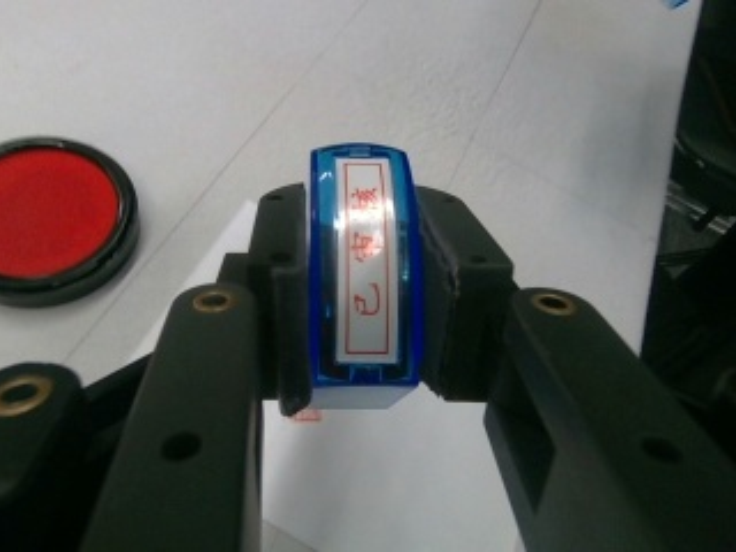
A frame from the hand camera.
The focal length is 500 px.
Q: Find the depth of the spot at column 148, row 254. Answer in millimeters.
A: ~188 millimetres.
Q: Depth reading at the blue rectangular stamp at column 364, row 281? Answer in millimeters.
A: ~99 millimetres.
Q: How much distance separates the camera from the spot at column 491, row 461? Answer in millimeters.
A: ~189 millimetres.
